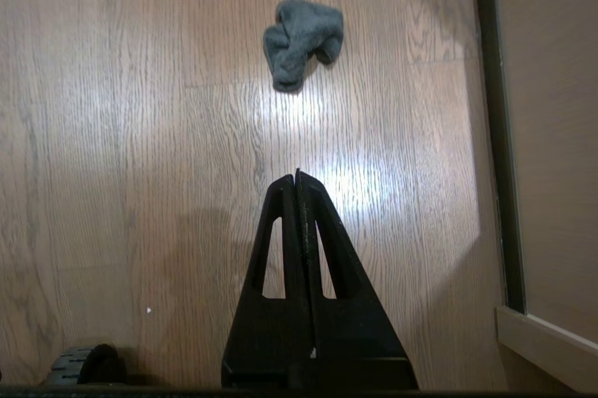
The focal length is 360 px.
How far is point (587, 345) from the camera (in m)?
0.41
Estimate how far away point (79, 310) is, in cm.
61.9
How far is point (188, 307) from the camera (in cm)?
60.9
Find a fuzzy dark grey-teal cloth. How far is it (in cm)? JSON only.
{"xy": [305, 33], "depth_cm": 53.8}
